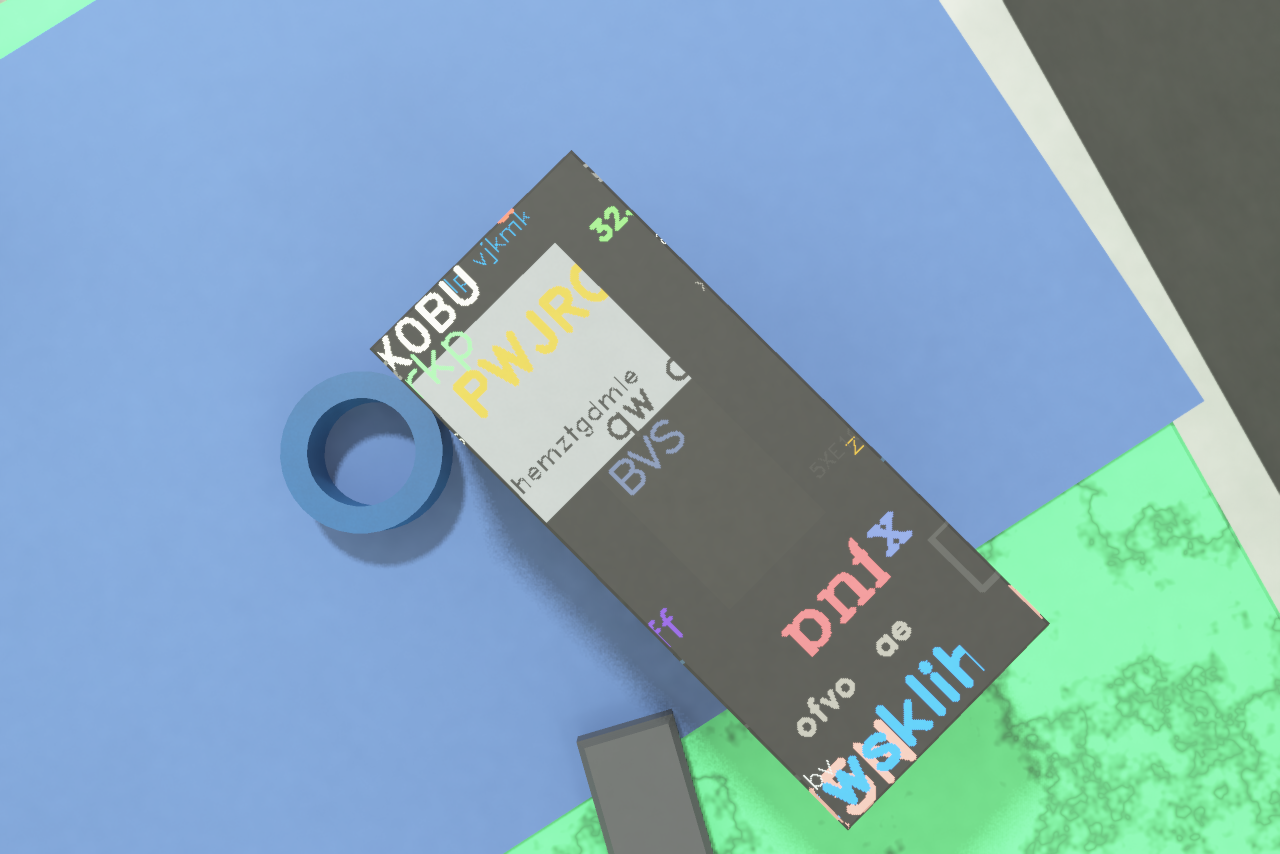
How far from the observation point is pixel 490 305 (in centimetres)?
27.2

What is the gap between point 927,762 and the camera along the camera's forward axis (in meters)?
0.36

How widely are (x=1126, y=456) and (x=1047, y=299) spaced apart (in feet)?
0.18

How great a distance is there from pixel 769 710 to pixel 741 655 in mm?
14

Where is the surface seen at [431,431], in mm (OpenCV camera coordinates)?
(-61, 1, 345)

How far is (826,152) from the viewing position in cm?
36.7

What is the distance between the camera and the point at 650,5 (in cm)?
37.0

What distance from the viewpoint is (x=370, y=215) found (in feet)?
1.20

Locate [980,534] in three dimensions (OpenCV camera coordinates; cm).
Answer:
(10.5, 3.3, 36.2)

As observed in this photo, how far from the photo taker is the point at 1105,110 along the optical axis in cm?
91.8

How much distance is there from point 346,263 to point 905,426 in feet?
0.60

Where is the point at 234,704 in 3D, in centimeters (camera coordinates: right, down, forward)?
(-12.5, 8.5, 36.0)

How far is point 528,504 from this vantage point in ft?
0.89

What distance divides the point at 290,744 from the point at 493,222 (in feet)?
0.57

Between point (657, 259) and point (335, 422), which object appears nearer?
point (657, 259)

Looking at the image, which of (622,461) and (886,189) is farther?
(886,189)

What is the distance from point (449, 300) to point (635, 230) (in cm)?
4.6

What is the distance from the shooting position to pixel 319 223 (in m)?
0.37

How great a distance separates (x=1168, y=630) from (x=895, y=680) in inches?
5.54

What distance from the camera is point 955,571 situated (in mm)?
269
